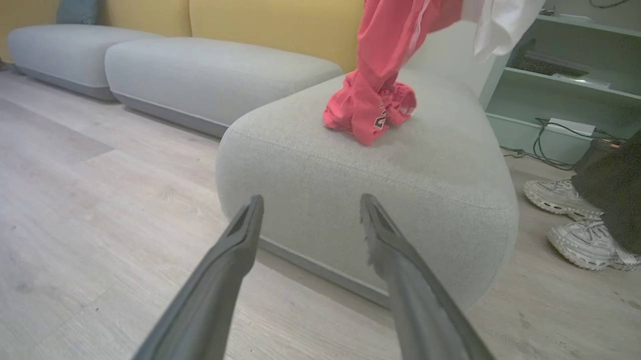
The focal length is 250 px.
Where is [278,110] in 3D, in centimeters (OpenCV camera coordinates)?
(-9.0, -14.0, 54.9)

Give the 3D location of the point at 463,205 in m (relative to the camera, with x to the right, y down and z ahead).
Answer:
(0.217, 0.049, 0.361)

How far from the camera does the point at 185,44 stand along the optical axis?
127.6 centimetres

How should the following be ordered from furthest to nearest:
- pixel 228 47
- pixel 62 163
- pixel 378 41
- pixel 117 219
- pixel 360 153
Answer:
1. pixel 228 47
2. pixel 62 163
3. pixel 117 219
4. pixel 360 153
5. pixel 378 41

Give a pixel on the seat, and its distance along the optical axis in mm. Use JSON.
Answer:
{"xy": [400, 170], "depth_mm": 397}

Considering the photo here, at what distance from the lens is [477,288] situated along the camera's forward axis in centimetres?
40.0

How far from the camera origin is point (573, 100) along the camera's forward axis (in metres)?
1.296

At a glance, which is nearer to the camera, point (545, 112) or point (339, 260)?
point (339, 260)

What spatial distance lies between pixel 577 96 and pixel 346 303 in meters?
1.713

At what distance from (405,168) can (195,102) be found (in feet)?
3.390

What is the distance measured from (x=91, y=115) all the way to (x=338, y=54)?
1411mm

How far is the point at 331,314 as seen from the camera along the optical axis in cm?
54.8

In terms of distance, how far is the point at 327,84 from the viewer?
79.3 cm

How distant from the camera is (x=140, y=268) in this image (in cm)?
59.2

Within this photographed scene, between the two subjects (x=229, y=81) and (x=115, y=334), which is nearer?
(x=115, y=334)

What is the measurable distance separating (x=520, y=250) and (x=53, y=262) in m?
1.326

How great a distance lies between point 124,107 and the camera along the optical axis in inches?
56.37

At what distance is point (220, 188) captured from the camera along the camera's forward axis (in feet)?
1.854
